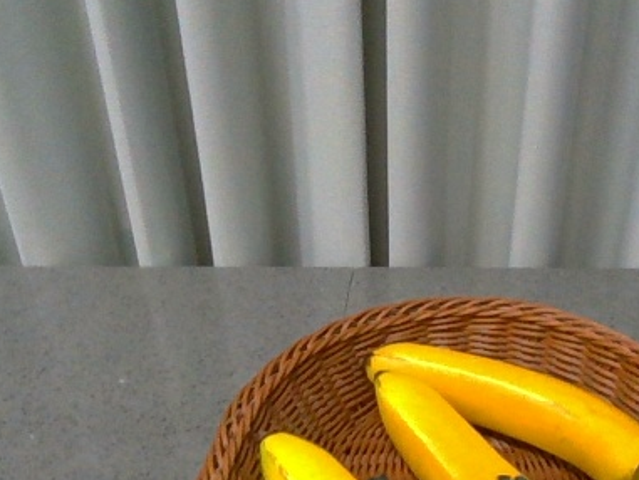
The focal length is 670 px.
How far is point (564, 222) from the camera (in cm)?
67.3
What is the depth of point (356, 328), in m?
0.43
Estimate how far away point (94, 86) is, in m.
0.61
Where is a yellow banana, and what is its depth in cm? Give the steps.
Position in the image: (510, 400)
Endpoints: (502, 433), (531, 371)
Size in pixels = sqrt((531 - 502)^2 + (433 - 371)^2) = 68 px
Real size: about 4.1 cm
Depth = focal length * real size / size in pixels = 670 * 4.1 / 68 = 40.4 cm
